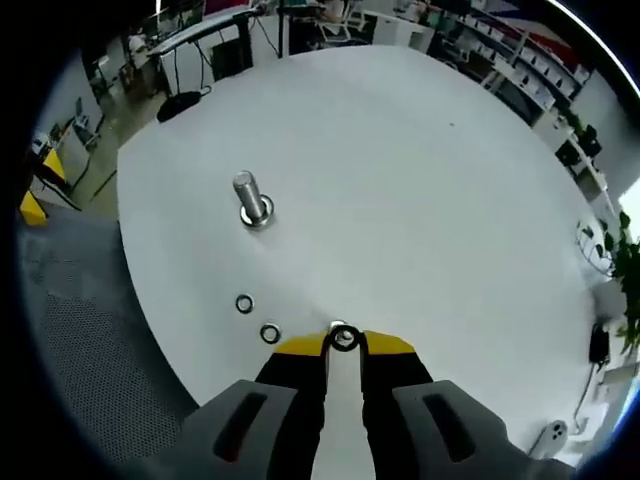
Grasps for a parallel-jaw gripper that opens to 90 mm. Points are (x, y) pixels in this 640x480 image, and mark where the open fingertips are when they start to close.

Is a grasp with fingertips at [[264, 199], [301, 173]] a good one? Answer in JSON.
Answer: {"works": false, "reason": "finger_hits_object"}

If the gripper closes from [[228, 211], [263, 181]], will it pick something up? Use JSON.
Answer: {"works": true}

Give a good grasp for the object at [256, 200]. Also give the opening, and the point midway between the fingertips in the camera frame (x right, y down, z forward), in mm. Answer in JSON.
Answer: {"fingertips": [[232, 210], [271, 191]], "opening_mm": 40, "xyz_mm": [-78, -36, 180]}

